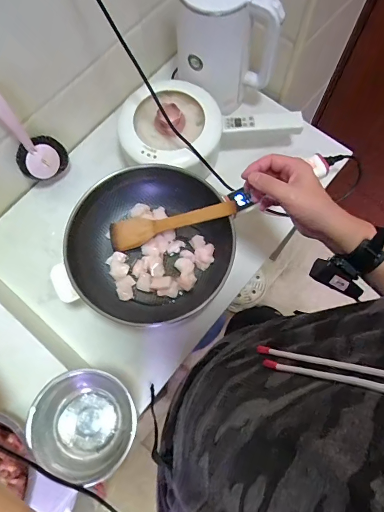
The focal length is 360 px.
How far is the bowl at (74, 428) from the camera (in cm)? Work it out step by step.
Edge pixels: (85, 368), (85, 487)
Real span ≈ 15.3 cm
Apparent span = 487 - 368 = 119 px
Distance from the camera = focal length * real span / apparent span = 360 * 15.3 / 119 = 46.3 cm
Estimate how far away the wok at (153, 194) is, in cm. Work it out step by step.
Edge pixels: (63, 245), (235, 245)
Real span ≈ 29.9 cm
Apparent span = 235 - 63 = 172 px
Distance from the camera = focal length * real span / apparent span = 360 * 29.9 / 172 = 62.6 cm
